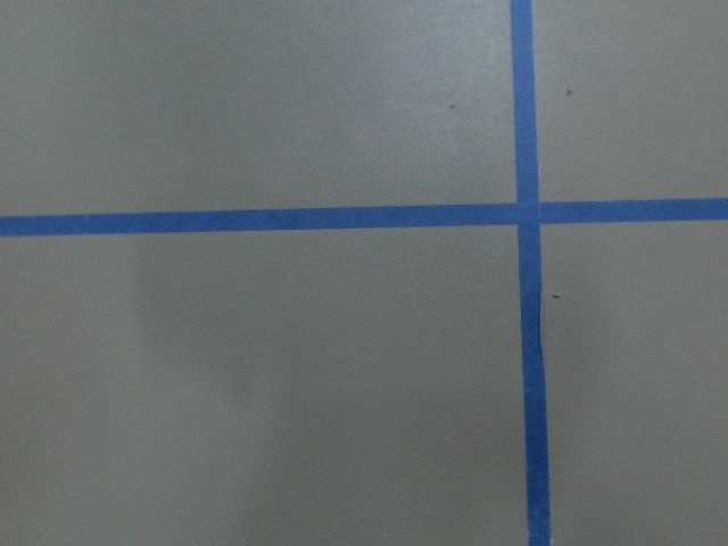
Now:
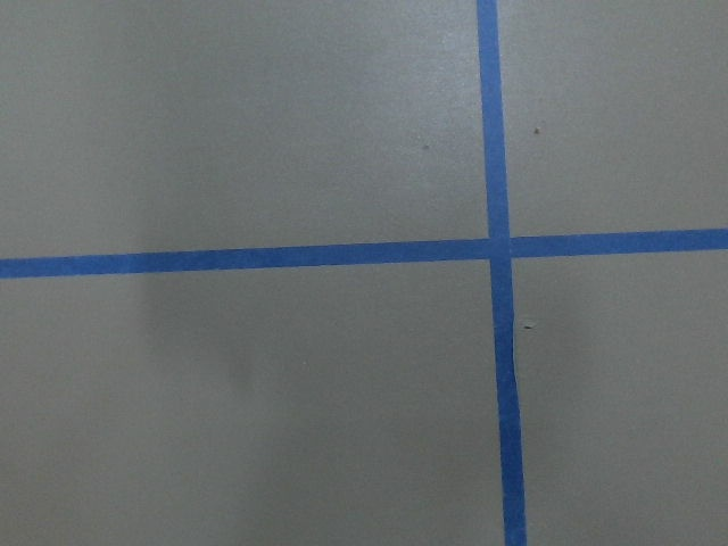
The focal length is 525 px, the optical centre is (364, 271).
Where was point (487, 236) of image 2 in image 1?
[515, 200]
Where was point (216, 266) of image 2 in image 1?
[231, 227]
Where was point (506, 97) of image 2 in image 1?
[538, 55]
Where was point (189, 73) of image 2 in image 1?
[204, 24]
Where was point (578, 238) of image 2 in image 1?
[610, 204]
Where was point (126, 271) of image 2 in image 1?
[136, 230]
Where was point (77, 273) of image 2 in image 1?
[85, 232]
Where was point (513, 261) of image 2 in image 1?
[542, 227]
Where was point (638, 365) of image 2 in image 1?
[670, 337]
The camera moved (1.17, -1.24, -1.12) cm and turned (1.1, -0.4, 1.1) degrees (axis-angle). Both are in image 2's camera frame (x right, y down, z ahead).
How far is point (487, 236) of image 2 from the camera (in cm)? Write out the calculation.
In image 1: (515, 200)
Lens distortion: small
Corrected for the turn = (515, 200) rotated by (-1.1, 0.4, -1.1) degrees = (517, 207)
Parallax in x = 517 - 487 = 30 px
Pixels from centre = 517 - 364 = 153 px
Depth = (focal length * move right - pixels from centre * move ahead) / parallax = (525 * 1.17 - 153 * (-1.12)) / 30 = (614.25 - (-171.36)) / 30 = 785.61 / 30 = 26.2 cm
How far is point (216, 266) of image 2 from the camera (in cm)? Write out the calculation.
In image 1: (231, 227)
Lens distortion: small
Corrected for the turn = (231, 227) rotated by (-1.1, 0.4, -1.1) degrees = (234, 240)
Parallax in y = 240 - 266 = -26 px
Pixels from centre = 240 - 271 = -31 px
Depth = (focal length * move down - pixels from centre * move ahead) / parallax = (525 * (-1.24) - (-31) * (-1.12)) / (-26) = (-651 - 34.72) / (-26) = -685.72 / (-26) = 26.4 cm
